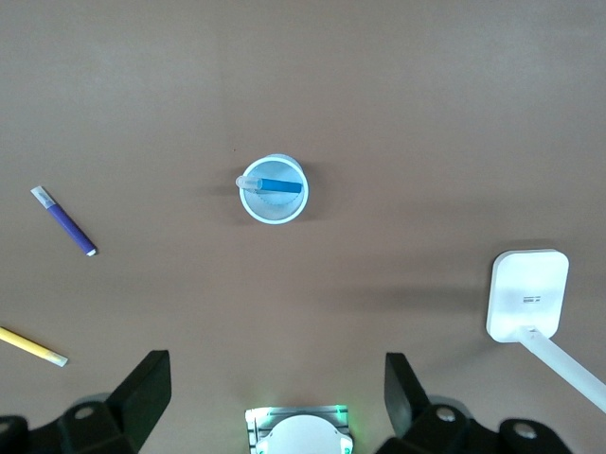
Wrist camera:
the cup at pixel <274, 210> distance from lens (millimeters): 540
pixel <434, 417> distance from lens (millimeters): 103
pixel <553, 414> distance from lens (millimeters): 707
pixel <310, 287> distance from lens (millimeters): 628
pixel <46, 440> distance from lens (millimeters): 100
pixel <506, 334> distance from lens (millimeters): 635
